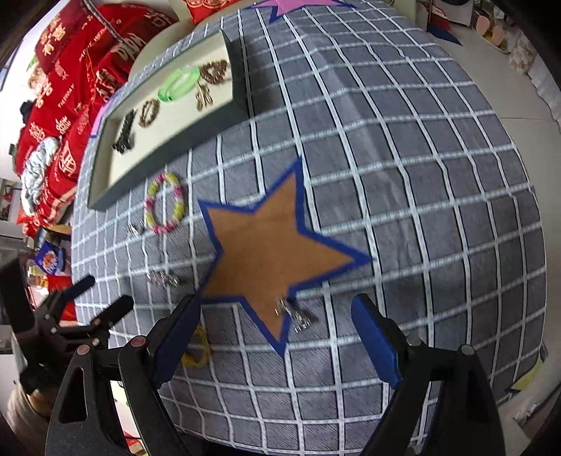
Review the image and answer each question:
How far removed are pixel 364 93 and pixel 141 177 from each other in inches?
10.84

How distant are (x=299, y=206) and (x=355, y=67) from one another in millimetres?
170

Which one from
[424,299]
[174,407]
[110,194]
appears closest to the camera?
[424,299]

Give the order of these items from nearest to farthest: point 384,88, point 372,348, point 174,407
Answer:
point 372,348
point 384,88
point 174,407

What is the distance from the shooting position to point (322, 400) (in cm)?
14.3

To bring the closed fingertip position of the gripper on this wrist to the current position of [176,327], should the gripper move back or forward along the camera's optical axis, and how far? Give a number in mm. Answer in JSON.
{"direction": "back", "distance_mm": 46}

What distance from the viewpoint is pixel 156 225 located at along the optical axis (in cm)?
21.7

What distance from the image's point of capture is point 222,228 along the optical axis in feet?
0.622

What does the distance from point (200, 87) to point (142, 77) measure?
29.9 centimetres

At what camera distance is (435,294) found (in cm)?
12.5

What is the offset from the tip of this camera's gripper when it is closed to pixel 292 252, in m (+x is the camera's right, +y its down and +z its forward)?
(0.012, -0.026, 0.037)

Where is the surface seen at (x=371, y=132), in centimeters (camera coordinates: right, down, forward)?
(8.2, -9.1, 15.3)

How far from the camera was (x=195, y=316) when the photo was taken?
10.3cm

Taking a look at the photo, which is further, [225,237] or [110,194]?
[110,194]

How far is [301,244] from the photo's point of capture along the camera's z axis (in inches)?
6.48

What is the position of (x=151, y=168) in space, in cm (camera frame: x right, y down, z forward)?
(-15.0, -8.7, 22.3)

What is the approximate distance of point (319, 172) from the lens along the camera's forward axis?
166mm

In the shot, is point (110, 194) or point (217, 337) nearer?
point (217, 337)

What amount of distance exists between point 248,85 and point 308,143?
0.391ft

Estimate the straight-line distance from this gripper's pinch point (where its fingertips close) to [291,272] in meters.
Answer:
0.039

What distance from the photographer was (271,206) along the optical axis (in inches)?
6.94

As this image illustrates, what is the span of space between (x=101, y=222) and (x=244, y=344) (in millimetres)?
311

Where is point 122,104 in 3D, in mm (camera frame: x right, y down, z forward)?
(-293, -261, 275)

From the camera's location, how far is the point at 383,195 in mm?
147

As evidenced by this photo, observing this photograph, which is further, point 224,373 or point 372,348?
point 224,373

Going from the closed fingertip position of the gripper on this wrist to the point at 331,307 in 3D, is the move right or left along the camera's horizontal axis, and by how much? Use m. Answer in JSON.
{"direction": "right", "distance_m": 0.041}

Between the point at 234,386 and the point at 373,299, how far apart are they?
149 millimetres
